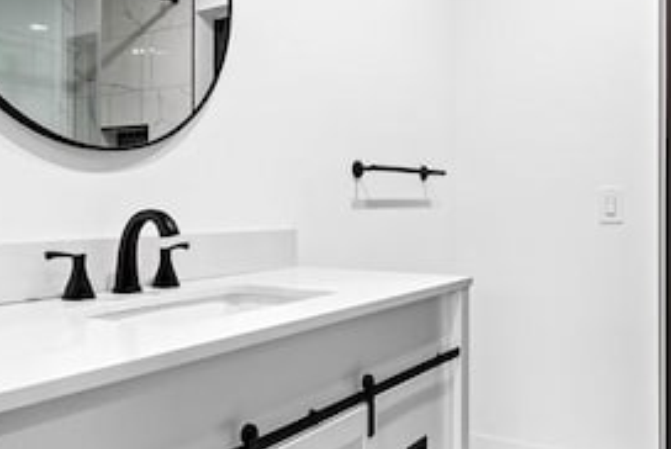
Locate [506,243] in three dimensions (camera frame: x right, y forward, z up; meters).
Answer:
(0.63, 2.71, -0.07)

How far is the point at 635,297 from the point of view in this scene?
247 centimetres

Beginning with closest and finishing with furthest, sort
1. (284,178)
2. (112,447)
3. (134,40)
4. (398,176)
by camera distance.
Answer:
(112,447) < (134,40) < (284,178) < (398,176)

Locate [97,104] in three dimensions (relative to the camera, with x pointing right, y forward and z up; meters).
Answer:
(-0.45, 1.42, 0.23)

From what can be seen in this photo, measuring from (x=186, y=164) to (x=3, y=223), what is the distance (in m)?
0.45

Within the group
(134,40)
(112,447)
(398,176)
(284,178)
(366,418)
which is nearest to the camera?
(112,447)

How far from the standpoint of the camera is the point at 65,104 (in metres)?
1.36

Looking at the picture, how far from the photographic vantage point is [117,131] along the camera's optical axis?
1456 millimetres

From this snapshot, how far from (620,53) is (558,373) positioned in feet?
3.70

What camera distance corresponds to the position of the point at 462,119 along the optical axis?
2.79 metres

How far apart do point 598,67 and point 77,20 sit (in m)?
1.78

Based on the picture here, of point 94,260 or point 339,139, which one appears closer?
point 94,260

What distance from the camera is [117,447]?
824 mm

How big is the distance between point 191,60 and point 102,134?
300 mm

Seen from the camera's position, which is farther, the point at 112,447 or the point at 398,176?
the point at 398,176

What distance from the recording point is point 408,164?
8.23 ft

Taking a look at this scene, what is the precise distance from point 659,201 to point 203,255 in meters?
1.58

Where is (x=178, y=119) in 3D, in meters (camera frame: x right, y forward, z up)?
(-0.33, 1.59, 0.22)

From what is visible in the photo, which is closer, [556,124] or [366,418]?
[366,418]

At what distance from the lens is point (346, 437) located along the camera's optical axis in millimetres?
1195

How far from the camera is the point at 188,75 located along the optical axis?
161cm

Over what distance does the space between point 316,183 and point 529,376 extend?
3.91 feet

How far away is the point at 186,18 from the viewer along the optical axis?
5.28ft
